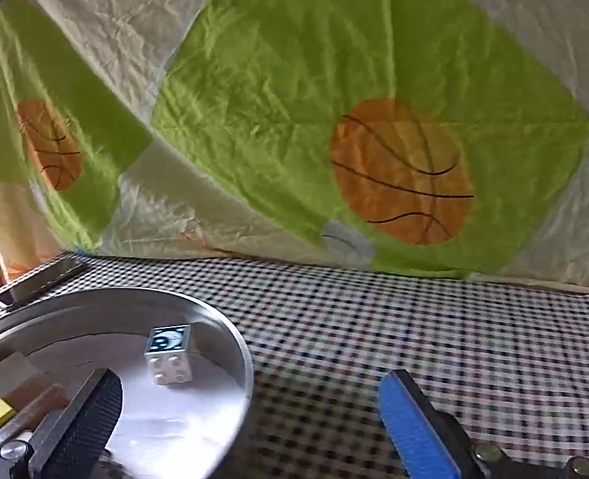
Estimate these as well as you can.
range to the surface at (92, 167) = 49.3 cm
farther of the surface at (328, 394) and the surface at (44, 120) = the surface at (44, 120)
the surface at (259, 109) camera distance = 39.4 cm
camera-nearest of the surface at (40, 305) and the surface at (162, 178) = the surface at (40, 305)
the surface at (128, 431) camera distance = 22.3 cm
